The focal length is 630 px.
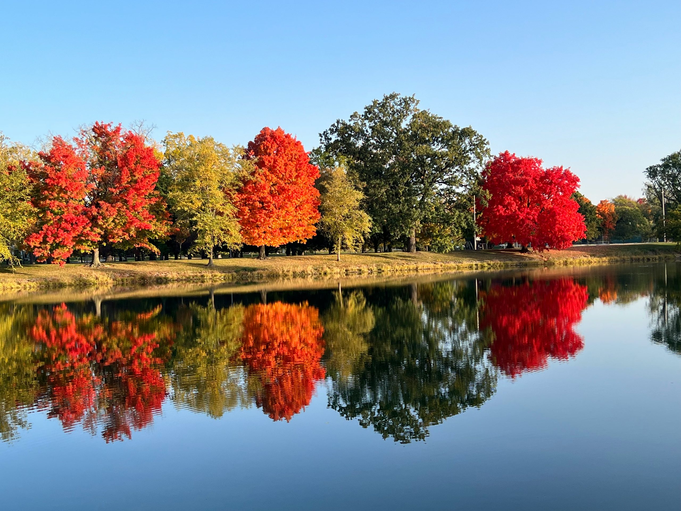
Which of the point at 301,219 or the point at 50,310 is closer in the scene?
the point at 50,310

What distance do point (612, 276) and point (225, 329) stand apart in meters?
33.0

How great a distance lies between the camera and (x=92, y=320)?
78.9 feet

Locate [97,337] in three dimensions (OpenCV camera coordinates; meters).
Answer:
(-7.64, 2.57, 19.86)

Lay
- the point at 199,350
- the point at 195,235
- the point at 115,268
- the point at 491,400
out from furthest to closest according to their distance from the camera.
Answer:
1. the point at 195,235
2. the point at 115,268
3. the point at 199,350
4. the point at 491,400

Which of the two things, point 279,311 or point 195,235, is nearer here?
point 279,311

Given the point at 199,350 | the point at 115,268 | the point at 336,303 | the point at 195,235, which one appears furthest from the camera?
the point at 195,235

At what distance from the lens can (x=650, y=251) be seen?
253 ft

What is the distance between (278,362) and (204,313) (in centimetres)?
1188

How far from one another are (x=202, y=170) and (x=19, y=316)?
28069mm

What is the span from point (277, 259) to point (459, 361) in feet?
151

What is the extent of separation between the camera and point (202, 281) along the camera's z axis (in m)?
48.4

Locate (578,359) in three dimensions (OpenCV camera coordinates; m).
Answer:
(5.54, 2.42, 14.67)

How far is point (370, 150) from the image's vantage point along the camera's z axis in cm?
6838

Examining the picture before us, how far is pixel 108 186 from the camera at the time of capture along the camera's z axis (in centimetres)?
5144

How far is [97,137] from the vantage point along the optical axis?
171ft

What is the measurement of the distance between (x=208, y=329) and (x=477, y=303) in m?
12.2

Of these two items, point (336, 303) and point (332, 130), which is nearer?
point (336, 303)

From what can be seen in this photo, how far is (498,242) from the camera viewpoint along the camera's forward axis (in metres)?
71.2

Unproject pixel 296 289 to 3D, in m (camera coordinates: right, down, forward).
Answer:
(-2.71, 2.06, 38.62)

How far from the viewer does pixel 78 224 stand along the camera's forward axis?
4781 centimetres

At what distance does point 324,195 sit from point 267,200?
6547mm

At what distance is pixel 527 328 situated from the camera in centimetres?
1953
